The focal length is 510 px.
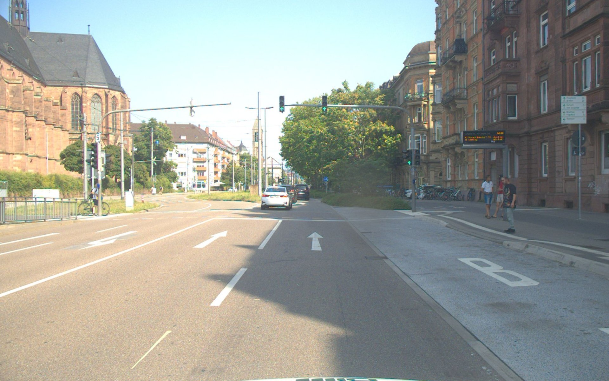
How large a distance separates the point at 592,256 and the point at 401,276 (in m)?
3.48

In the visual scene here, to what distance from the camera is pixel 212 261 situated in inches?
413

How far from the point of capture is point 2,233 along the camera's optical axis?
1709cm

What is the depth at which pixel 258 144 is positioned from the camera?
48690mm

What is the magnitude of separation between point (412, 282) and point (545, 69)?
24.7 metres

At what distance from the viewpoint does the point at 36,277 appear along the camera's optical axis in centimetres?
851

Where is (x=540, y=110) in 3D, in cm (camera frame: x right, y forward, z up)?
(1349, 2986, 426)

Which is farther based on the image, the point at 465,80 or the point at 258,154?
the point at 258,154

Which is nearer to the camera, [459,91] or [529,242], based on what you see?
[529,242]

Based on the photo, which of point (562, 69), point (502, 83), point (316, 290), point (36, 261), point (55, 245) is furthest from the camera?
point (502, 83)

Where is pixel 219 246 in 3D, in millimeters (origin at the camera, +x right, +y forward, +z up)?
(-2261, 12847, -1414)

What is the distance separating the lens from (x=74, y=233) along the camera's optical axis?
56.7ft

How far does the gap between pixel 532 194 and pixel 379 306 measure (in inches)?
1065

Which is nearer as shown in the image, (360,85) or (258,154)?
(258,154)

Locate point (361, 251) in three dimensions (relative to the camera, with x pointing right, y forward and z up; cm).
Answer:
(127, 1247, -150)

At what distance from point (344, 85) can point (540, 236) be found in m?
61.1

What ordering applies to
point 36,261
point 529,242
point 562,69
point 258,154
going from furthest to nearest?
point 258,154 → point 562,69 → point 529,242 → point 36,261

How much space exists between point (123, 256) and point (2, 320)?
5263 mm

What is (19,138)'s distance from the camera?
236 ft

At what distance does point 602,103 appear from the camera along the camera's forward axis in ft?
68.8

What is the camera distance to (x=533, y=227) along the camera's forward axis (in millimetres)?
16765

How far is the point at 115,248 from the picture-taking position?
12.5 m

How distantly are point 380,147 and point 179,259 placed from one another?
57.9 meters
